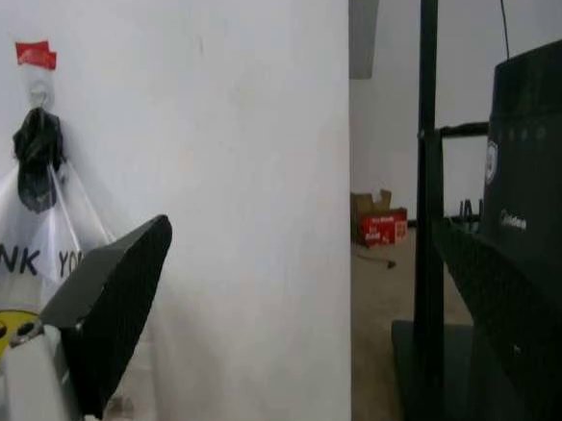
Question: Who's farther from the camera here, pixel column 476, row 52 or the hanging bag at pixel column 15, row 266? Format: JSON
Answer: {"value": "pixel column 476, row 52"}

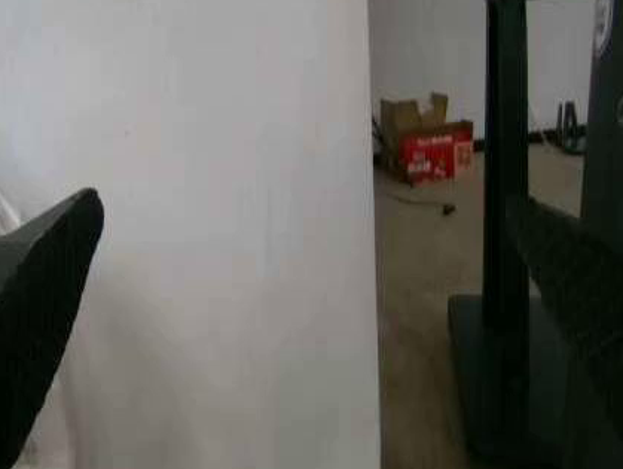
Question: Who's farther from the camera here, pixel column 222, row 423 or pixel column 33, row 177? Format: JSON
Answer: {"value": "pixel column 222, row 423"}

